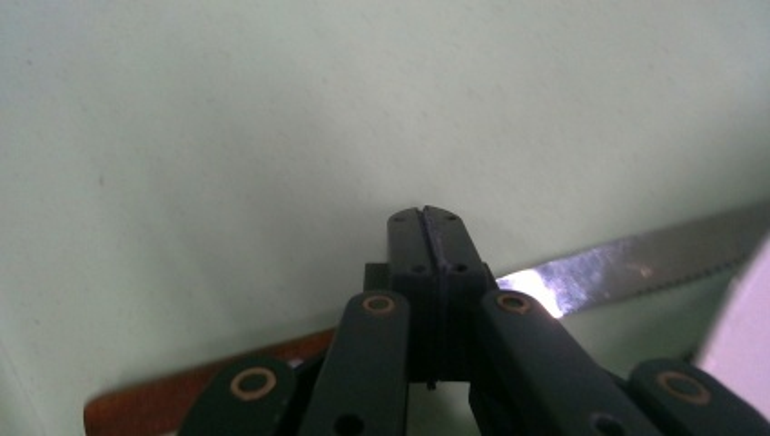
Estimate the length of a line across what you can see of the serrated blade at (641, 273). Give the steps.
Real size ≈ 1.6 cm
Endpoints: (632, 237), (647, 293)
Size in the image = √((647 - 632)² + (293 - 237)²) = 58 px
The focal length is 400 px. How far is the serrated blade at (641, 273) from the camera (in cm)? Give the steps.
Distance from the camera = focal length · real size / size in the image = 400 · 1.6 / 58 = 11.0 cm
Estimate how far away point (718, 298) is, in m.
0.11
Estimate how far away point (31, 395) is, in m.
0.12
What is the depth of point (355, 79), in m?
0.12
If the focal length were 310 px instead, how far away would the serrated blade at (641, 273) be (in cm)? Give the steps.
Distance from the camera = focal length · real size / size in the image = 310 · 1.6 / 58 = 8.6 cm
